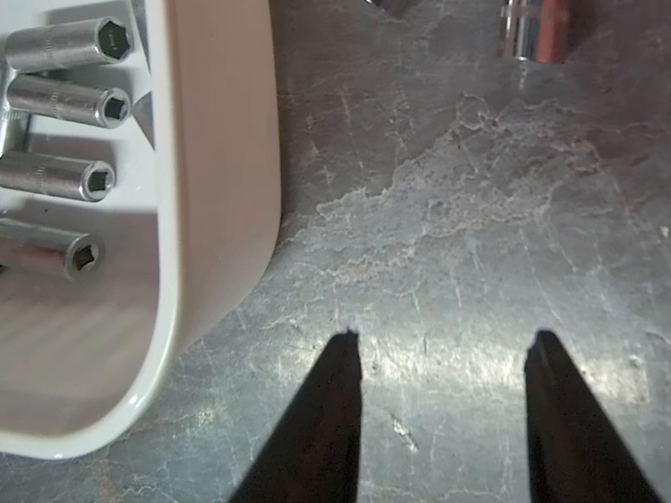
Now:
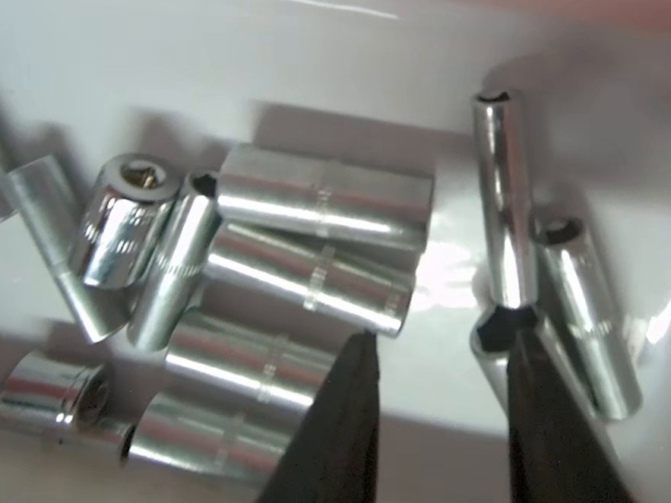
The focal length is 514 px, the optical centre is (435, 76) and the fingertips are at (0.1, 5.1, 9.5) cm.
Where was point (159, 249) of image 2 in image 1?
out of view
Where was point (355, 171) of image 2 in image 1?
[72, 28]
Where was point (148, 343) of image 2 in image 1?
out of view
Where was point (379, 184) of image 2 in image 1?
[80, 29]
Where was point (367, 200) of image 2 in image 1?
[65, 36]
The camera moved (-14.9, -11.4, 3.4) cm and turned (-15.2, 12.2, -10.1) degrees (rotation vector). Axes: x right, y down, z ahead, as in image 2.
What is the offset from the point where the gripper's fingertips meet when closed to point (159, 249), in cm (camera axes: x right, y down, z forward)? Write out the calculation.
Same point in image 1: out of view, so can't triangulate
Depth ≈ 12.8 cm
Right of the camera ≈ -6.9 cm
Down from the camera ≈ 4.0 cm
Offset = (right, down, depth) − fingertips = (-6.9, 4.0, 12.8) − (0.1, 5.1, 9.5) = (-7.0, -1.1, 3.3) cm
Between the fingers? no
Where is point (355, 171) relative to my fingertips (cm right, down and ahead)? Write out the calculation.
Same point in image 1: (72, 28)
Lens distortion: small
With the camera's turn undone = (72, 28) rotated by (15.2, -12.2, 10.1) degrees = (-139, -242)
Shift in x = -139 − 355 = -494 px
Pixels from centre = -139 − 435 = -574 px
Depth = (focal length × move right − pixels from centre × move ahead) / shift = (514 × (-14.9) − (-574) × 3.4) / (-494) = (-7658.6 − (-1951.6)) / (-494) = -5707 / (-494) = 11.6 cm
Right of the camera = (x − centre x) × depth / focal length = (355 − 435) × 11.6 / 514 = -1.8 cm
Down from the camera = (y − centre y) × depth / focal length = (171 − 76) × 11.6 / 514 = 2.1 cm
Offset = (right, down, depth) − fingertips = (-1.8, 2.1, 11.6) − (0.1, 5.1, 9.5) = (-1.9, -3.0, 2.1) cm
Between the fingers? no
